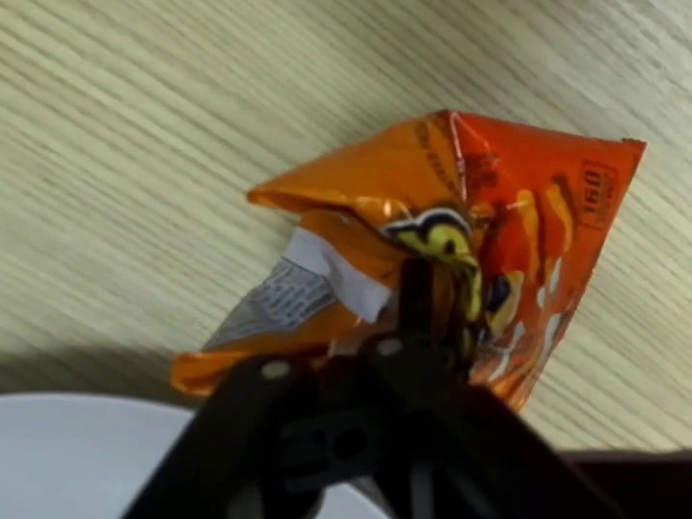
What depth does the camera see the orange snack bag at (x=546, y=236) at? 0.164 metres
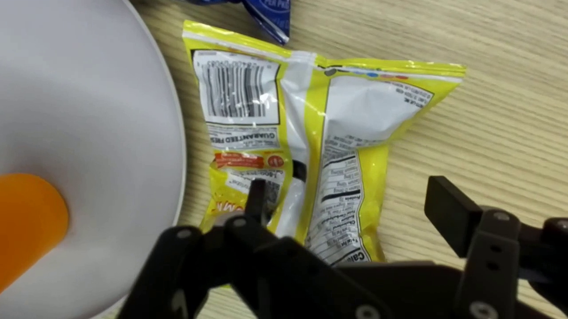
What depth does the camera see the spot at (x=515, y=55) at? 0.182 metres
